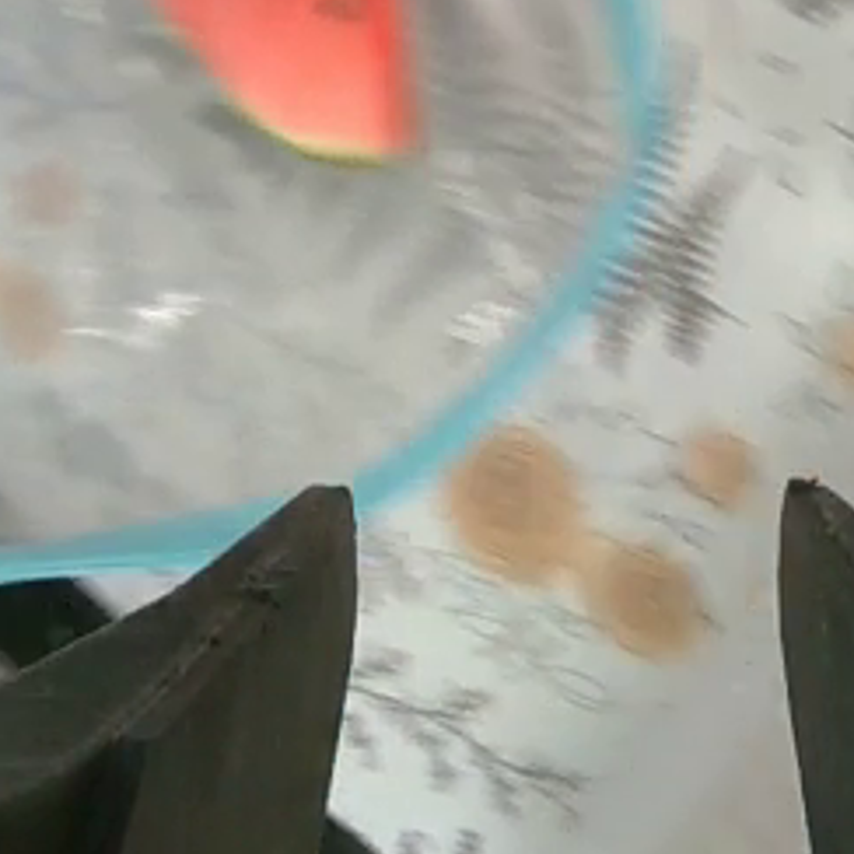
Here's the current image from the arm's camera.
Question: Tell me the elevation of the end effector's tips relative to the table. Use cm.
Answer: 16cm

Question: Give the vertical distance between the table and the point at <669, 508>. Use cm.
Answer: 0cm

